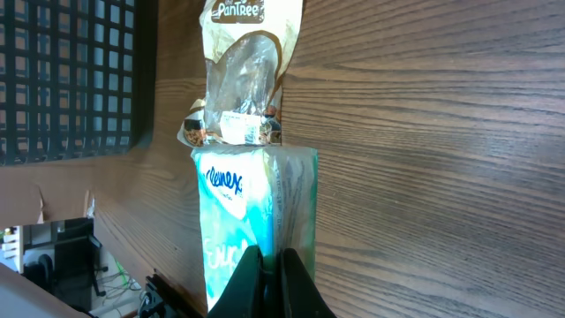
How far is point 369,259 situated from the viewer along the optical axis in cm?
25.6

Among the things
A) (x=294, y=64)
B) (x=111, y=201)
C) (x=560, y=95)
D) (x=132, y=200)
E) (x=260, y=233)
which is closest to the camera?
(x=260, y=233)

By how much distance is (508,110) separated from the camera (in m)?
0.19

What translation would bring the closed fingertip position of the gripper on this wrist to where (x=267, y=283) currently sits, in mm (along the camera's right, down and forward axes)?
(-4, 3, -9)

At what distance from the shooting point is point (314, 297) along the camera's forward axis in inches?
2.46

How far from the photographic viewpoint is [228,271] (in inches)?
4.24

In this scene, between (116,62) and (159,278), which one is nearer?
(116,62)

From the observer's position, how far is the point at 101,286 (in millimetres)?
3326

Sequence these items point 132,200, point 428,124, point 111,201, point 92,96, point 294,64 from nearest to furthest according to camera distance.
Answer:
point 428,124 → point 294,64 → point 92,96 → point 132,200 → point 111,201

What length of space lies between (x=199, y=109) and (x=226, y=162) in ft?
0.92

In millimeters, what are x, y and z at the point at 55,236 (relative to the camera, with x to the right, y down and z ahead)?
(-2848, 995, 3586)

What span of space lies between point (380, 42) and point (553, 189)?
16.1 centimetres

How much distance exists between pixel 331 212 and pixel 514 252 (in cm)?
14.1

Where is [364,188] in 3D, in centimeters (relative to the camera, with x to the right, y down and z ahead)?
(7.6, 2.8, 25.8)

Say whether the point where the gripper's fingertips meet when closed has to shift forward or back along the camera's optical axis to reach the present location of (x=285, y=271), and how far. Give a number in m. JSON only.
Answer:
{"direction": "back", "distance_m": 0.019}

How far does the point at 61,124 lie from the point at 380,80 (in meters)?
0.46

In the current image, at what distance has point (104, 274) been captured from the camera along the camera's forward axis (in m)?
3.42

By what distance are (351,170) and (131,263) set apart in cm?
58.7

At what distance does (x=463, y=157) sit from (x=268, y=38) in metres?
0.22

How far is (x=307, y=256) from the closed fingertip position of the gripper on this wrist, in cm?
1.5

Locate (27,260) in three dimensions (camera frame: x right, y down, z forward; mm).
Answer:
(-2873, 1166, 3229)

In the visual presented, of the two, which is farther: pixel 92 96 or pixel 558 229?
pixel 92 96

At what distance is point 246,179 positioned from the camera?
0.307 ft

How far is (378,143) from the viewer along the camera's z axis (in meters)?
0.25

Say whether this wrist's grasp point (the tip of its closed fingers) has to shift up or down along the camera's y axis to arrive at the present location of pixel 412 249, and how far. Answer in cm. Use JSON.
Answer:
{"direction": "down", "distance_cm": 3.9}

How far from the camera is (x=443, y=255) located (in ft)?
0.71
